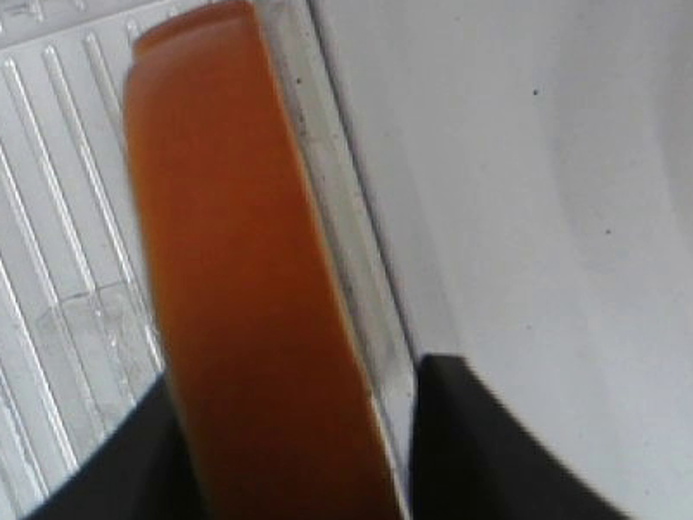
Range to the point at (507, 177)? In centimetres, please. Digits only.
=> 21.6
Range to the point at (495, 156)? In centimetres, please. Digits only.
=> 21.4
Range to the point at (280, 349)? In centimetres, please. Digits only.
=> 9.0
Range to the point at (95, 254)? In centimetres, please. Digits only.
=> 22.5
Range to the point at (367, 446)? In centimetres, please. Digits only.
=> 9.1
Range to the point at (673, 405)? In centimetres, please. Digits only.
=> 23.1
